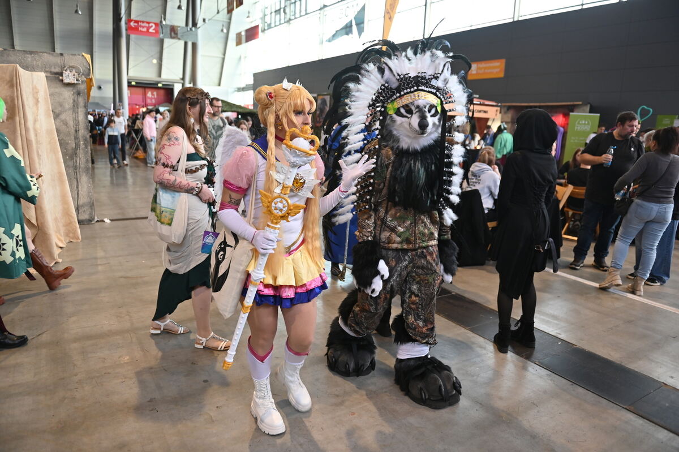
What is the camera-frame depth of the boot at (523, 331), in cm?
340.5
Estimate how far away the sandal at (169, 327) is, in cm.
341.3
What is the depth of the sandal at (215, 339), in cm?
310.7
